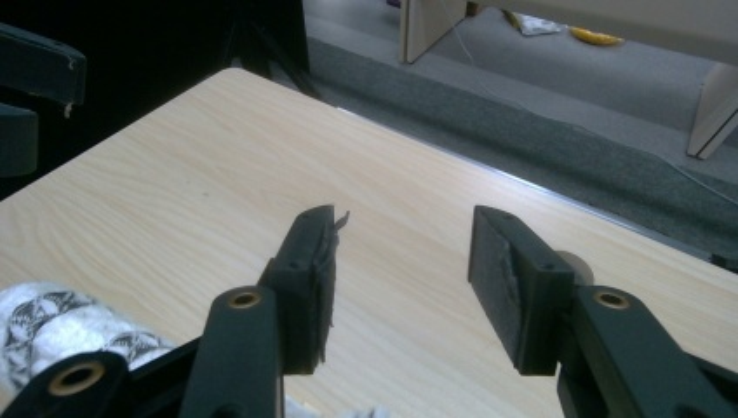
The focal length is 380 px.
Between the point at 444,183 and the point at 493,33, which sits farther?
the point at 493,33

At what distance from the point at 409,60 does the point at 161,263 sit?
155.5cm

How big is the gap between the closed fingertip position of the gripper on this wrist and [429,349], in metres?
0.228

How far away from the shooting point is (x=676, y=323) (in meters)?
0.316

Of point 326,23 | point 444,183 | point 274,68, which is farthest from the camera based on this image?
point 326,23

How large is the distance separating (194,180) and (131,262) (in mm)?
113

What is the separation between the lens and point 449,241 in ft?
1.229

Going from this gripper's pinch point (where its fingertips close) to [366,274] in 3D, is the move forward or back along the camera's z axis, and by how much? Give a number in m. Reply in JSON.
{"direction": "forward", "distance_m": 0.241}

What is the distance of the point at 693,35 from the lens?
43.48 inches

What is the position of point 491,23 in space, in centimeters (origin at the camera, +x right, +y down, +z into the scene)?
(62.9, -94.4, 191.8)

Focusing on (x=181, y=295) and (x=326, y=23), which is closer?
(x=181, y=295)

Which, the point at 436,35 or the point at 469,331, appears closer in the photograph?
the point at 469,331

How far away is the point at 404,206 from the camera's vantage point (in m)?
0.403

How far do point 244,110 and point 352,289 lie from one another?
1.022 feet

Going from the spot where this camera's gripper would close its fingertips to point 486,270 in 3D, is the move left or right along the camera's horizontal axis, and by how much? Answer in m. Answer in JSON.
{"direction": "right", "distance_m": 0.020}

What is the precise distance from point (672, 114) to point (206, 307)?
179.1 cm

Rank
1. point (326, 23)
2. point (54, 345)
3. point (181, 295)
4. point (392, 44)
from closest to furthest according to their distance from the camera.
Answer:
1. point (54, 345)
2. point (181, 295)
3. point (392, 44)
4. point (326, 23)

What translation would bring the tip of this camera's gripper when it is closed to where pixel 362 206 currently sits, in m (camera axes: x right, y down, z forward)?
(-0.015, -0.009, 0.293)

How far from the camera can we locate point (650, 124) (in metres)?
1.418

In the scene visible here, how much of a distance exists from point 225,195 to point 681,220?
1329 millimetres

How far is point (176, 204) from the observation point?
41.4 cm

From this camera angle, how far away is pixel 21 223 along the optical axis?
40.3 centimetres

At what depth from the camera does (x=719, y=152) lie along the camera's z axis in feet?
4.301

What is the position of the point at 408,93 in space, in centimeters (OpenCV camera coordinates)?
(16.6, -48.2, 157.9)

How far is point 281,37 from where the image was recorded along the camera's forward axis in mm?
1395

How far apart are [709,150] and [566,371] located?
1636 mm

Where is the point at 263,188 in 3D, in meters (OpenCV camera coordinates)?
(-0.117, -0.022, 0.424)
